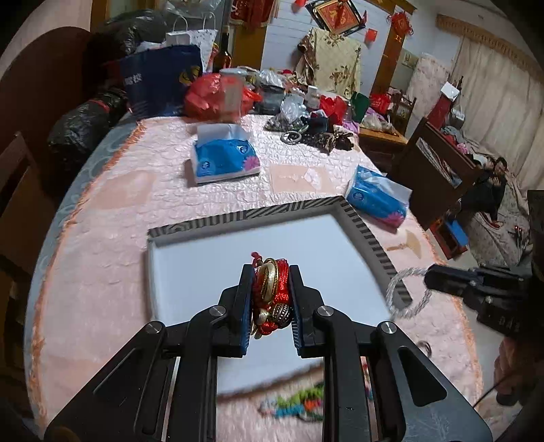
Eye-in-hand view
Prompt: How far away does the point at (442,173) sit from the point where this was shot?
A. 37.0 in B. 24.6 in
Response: B.

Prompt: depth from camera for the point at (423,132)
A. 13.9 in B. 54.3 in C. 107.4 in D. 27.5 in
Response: D.

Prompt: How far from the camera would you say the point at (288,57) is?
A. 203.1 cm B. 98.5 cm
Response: A.

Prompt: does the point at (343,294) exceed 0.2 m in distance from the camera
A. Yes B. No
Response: A.

